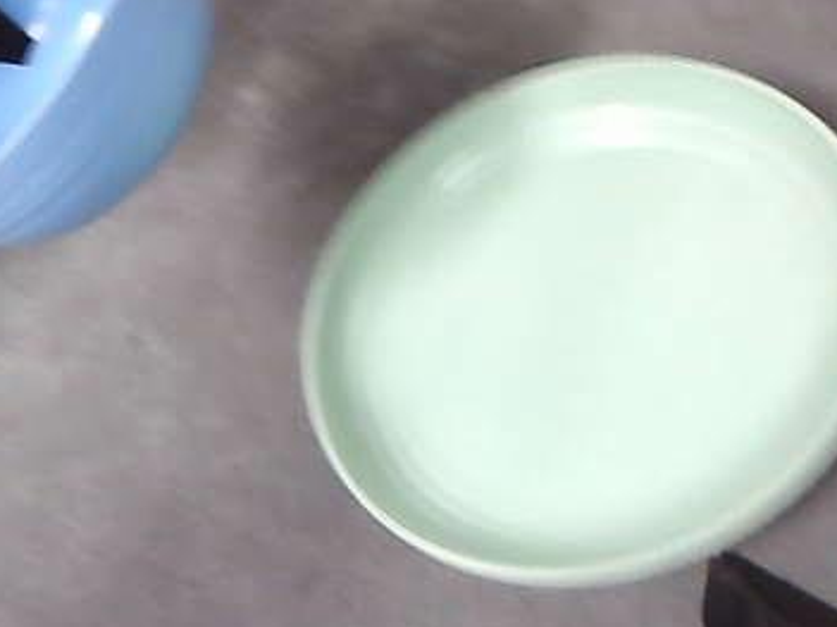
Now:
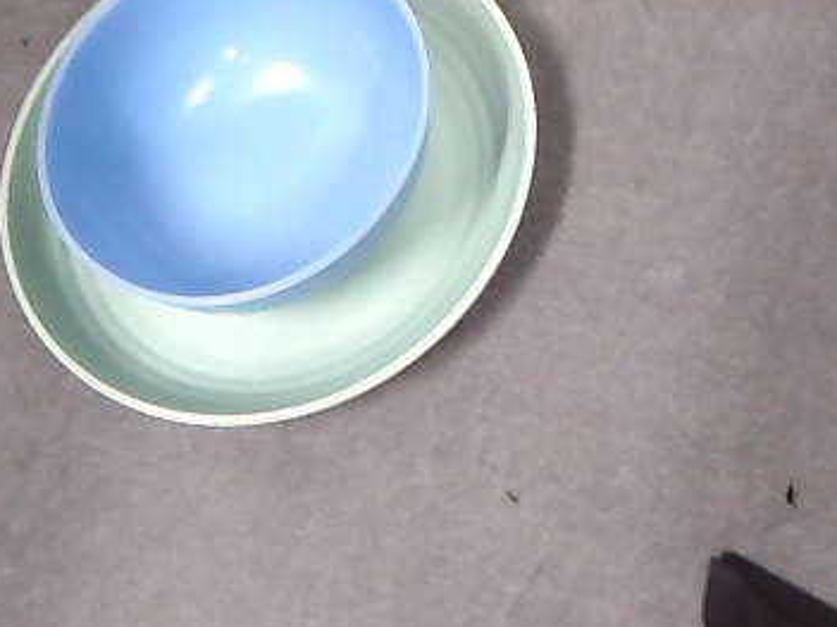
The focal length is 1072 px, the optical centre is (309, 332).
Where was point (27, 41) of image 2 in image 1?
[339, 171]
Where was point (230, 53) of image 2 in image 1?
[539, 190]
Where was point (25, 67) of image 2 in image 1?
[335, 196]
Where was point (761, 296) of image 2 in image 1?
out of view
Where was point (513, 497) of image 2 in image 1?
out of view
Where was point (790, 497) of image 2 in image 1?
out of view
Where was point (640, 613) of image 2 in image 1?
out of view
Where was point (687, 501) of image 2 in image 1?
out of view
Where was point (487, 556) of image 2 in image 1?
out of view
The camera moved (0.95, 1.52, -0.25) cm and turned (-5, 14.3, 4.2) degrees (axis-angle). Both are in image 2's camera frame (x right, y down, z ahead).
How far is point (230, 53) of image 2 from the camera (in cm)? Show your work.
In image 1: (539, 190)
Lens distortion: small
Corrected for the turn = (539, 190) rotated by (5, -14.3, -4.2) degrees = (255, 90)
Shift in y = 90 - 53 = 37 px
Pixels from centre = 90 - 332 = -242 px
Depth = (focal length · move down - pixels from centre · move ahead) / shift = (1072 · 1.52 - (-242) · (-0.25)) / 37 = (1629.44 - 60.5) / 37 = 1568.94 / 37 = 42.4 cm
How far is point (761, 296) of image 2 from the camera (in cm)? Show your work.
In image 1: out of view, so can't triangulate
Depth by eye ≈ 34.4 cm
